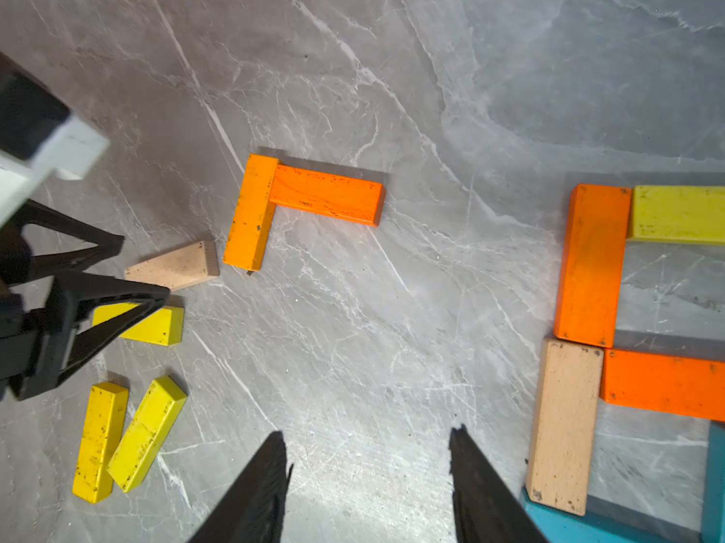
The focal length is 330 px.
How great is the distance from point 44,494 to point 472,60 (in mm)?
543

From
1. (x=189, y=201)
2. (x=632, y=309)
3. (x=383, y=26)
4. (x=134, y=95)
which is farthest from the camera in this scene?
(x=134, y=95)

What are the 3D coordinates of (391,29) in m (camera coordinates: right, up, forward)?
(0.024, 0.183, 0.259)

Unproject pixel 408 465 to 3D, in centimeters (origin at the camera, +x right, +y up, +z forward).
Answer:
(3.2, -12.7, 23.1)

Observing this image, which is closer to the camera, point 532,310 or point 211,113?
point 532,310

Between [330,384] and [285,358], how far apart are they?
0.042 metres

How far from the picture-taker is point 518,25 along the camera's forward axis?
23.0 centimetres

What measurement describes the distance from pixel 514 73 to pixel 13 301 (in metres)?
0.321

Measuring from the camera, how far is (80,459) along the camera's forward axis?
306 mm

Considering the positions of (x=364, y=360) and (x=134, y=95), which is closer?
(x=364, y=360)

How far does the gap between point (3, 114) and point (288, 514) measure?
282mm

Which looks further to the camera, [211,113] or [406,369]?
[211,113]

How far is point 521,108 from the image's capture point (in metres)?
0.226

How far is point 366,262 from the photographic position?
0.823ft

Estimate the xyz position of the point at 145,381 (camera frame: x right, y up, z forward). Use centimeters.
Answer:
(-20.0, -9.5, 30.7)

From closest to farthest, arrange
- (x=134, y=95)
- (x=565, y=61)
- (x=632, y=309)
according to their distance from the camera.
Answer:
(x=632, y=309) < (x=565, y=61) < (x=134, y=95)

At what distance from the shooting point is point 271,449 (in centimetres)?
8.7

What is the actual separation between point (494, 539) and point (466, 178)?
20.9 centimetres

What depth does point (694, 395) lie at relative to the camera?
6.83 inches

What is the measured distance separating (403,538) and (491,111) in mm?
289

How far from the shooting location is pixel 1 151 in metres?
0.147

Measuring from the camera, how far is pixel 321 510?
24.8 centimetres

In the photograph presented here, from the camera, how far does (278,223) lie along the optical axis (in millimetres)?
276
